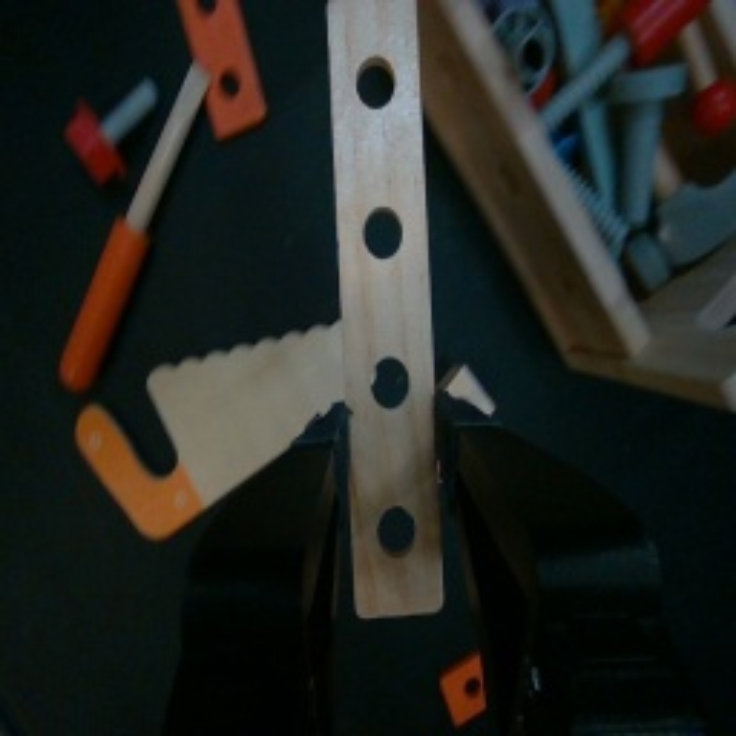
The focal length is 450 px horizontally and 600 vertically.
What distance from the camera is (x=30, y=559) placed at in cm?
27.1

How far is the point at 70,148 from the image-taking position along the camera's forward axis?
261mm

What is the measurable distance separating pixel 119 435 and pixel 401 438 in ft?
0.686

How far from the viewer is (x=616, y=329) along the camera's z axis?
21.6 centimetres

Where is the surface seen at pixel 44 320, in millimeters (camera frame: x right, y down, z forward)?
(-193, -20, 264)

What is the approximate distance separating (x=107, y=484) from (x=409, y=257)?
23.1 cm

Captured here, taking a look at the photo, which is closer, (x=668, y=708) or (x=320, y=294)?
(x=668, y=708)

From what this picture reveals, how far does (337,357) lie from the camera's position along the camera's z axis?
0.277m

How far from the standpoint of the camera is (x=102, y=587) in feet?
0.905

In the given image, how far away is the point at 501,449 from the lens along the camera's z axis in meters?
0.102

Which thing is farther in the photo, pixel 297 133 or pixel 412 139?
pixel 297 133

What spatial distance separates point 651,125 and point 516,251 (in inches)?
3.16

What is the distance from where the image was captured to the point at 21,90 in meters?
0.257

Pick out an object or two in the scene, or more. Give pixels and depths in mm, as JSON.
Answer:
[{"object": "orange-handled screwdriver", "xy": [127, 245], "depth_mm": 249}, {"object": "toy saw", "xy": [231, 403], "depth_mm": 273}, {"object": "short orange strip", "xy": [219, 58], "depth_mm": 258}]

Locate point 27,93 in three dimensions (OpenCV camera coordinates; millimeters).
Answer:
(-198, -118, 258)

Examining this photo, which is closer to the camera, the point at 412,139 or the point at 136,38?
the point at 412,139

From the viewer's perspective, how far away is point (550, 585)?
0.234 ft

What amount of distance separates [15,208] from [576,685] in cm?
32.3
